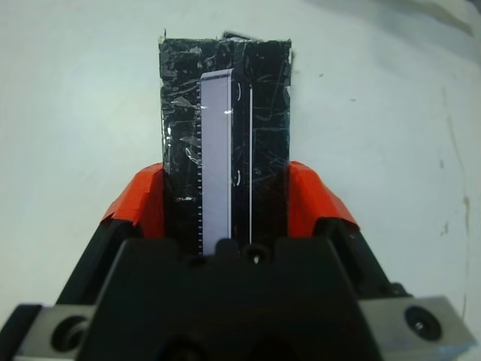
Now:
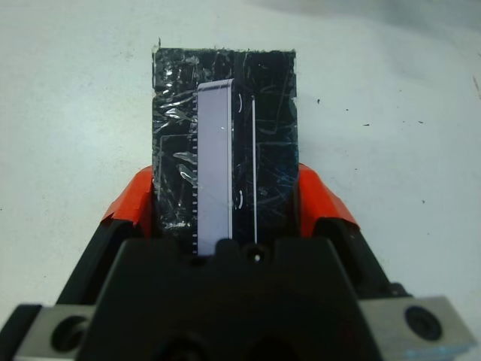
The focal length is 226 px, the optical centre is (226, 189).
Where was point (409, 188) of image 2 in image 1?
[362, 143]
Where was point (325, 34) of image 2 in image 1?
[324, 32]
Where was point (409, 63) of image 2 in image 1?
[382, 64]
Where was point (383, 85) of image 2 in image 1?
[359, 74]
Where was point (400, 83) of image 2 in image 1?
[372, 76]
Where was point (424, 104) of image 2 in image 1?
[386, 92]
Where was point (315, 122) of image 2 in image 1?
[304, 87]
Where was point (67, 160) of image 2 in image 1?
[128, 72]
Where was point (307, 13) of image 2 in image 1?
[313, 16]
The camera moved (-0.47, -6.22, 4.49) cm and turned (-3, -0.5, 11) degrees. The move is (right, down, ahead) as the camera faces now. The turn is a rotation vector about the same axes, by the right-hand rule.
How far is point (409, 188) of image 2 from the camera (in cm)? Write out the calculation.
Match in image 1: (362, 143)
Lens distortion: small
With the camera's turn undone = (362, 143) rotated by (3, 0.5, -11) degrees = (354, 104)
Disparity in y = 104 - 188 = -84 px
Pixels from centre = 104 - 189 = -85 px
Depth = (focal length * move down - pixels from centre * move ahead) / disparity = (226 * (-6.22) - (-85) * 4.49) / (-84) = (-1405.72 - (-381.65)) / (-84) = -1024.07 / (-84) = 12.2 cm
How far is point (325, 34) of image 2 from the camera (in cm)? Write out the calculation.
Match in image 1: (324, 32)
Lens distortion: small
With the camera's turn undone = (324, 32) rotated by (3, 0.5, -11) degrees = (296, -4)
Disparity in y = -4 - 34 = -38 px
Pixels from centre = -4 - 189 = -193 px
Depth = (focal length * move down - pixels from centre * move ahead) / disparity = (226 * (-6.22) - (-193) * 4.49) / (-38) = (-1405.72 - (-866.57)) / (-38) = -539.15 / (-38) = 14.2 cm
